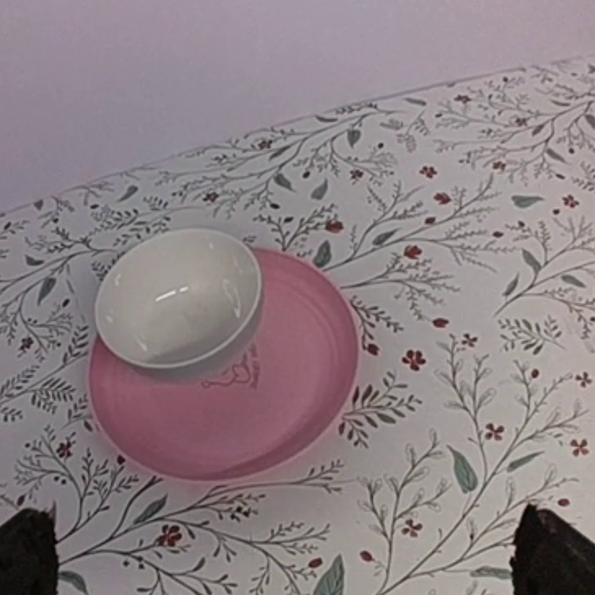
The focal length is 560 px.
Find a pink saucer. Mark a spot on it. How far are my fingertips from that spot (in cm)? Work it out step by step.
Where the fingertips would meet: at (284, 547), depth ≈ 9.4 cm
Pink saucer: at (232, 424), depth ≈ 36.9 cm
Forward = object depth - fingertip depth = 36.9 - 9.4 = 27.5 cm
Right of the fingertips ≈ -3.5 cm
Down from the fingertips ≈ 5.6 cm
Straight-line distance = √(forward² + right² + down²) = √(27.5² + (-3.5)² + 5.6²) = 28.3 cm
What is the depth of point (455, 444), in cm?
34.4
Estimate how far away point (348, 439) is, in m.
0.357
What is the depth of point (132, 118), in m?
0.541
